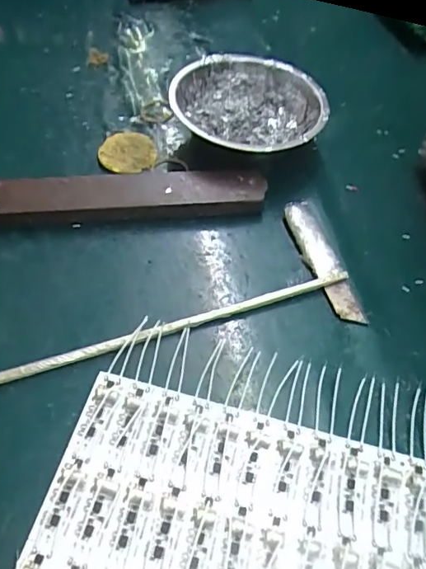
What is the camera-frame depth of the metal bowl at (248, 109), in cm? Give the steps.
Edge pixels: (168, 91), (329, 117)
Physical span parallel to the image plane ≈ 13.5 cm
Span in the image = sqrt((329 - 168)^2 + (117 - 91)^2) = 163 px
Focal length ≈ 490 px
Distance from the camera = focal length * physical span / span in the image = 490 * 13.5 / 163 = 40.6 cm
